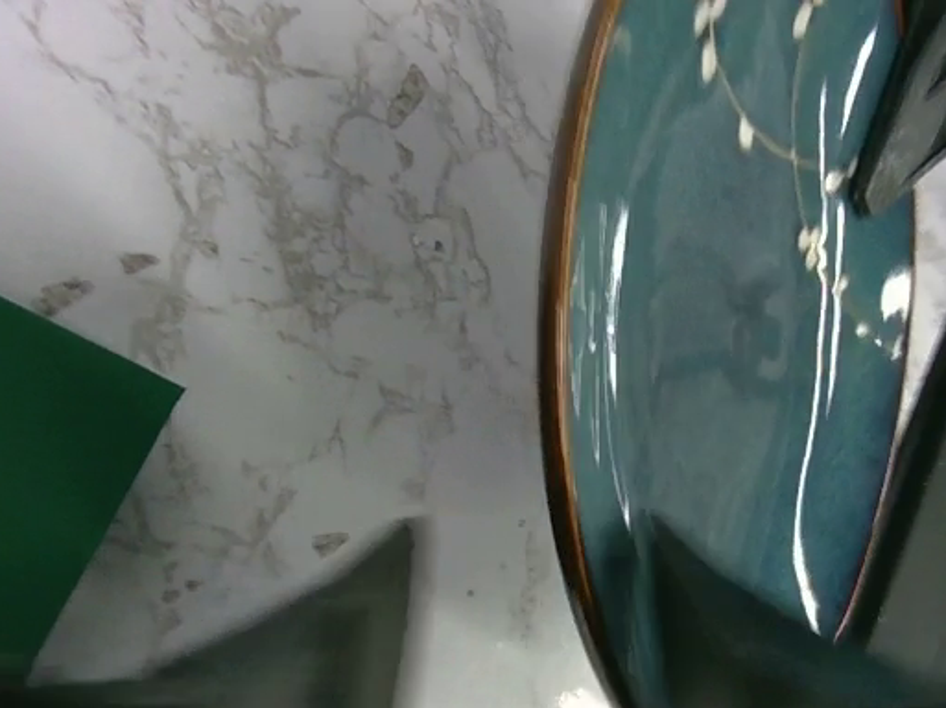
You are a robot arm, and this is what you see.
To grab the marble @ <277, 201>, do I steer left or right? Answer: left
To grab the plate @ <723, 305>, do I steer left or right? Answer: right
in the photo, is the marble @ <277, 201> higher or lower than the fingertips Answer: higher
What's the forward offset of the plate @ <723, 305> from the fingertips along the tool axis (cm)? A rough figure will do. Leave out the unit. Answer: 6
